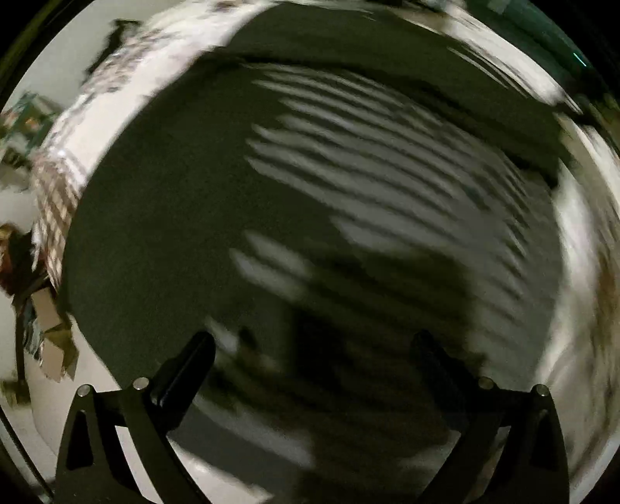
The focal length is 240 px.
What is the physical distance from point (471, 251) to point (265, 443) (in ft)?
0.630

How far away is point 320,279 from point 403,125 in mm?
141

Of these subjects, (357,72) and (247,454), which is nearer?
(247,454)

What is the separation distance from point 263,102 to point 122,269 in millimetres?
184

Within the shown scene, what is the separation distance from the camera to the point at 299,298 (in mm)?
140

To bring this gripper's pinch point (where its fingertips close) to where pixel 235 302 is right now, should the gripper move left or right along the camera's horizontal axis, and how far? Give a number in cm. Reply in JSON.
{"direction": "left", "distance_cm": 4.8}

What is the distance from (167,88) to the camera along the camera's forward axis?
0.622 ft

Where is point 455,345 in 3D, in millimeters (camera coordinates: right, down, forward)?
(93, 54, 130)

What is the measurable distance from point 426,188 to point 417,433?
170 mm

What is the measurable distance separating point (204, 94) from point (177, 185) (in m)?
0.112

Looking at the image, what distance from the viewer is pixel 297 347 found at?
0.135 metres

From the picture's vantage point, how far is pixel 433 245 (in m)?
0.142

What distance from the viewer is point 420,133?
0.158m

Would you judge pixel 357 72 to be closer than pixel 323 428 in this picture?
No

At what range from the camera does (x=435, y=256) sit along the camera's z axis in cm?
14.1

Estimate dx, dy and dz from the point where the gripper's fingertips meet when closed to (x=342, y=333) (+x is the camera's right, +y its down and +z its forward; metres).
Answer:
(0.018, 0.007, 0.005)

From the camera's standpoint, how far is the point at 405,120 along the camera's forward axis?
0.161 metres

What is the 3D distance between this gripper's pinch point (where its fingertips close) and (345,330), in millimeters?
21

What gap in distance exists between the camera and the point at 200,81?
0.185 meters

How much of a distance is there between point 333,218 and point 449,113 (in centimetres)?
16.0

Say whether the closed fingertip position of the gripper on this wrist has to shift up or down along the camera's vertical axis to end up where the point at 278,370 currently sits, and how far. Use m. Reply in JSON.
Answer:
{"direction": "down", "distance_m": 0.031}

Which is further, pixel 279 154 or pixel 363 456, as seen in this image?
pixel 279 154

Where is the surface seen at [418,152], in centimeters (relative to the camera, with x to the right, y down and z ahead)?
(8.0, -8.3, 15.5)

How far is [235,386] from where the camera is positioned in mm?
132

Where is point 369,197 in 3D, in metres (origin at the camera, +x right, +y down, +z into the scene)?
(0.037, -0.042, 0.150)
